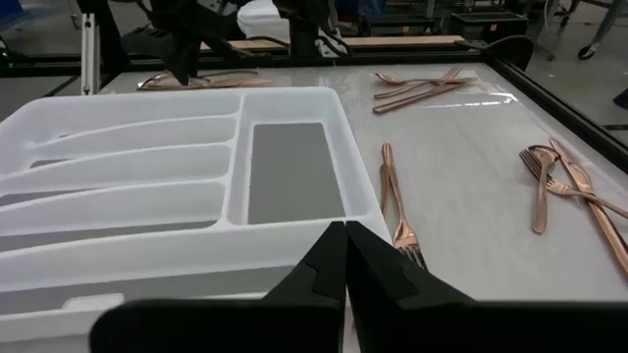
* **the fork at (559, 187) depth along approach from the jaw tips:** 22.0 cm
* **Euclidean distance to the copper knife at (576, 172) from fingertips:** 38.4 cm
* **finger-to-white divided tray at (175, 191) gap:** 22.6 cm
